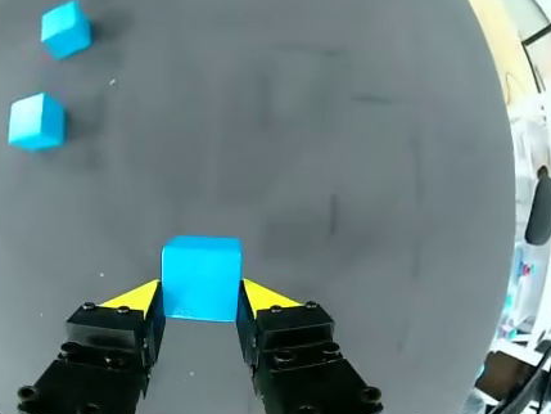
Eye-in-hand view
(1) Range to the spot at column 393, row 106 in cm?
Solution: 19.5 cm.
(2) How far does the camera sit from the held blue cube located at column 203, row 275 in cm?
Solution: 9.1 cm.
(3) Verify: the spot at column 208, row 179 has smaller depth from the camera than the spot at column 406, row 108.
Solution: Yep.
(4) Give the 3D distance separating the spot at column 162, row 158 and the held blue cube located at column 203, row 275. In cm, please.
Solution: 9.7 cm.
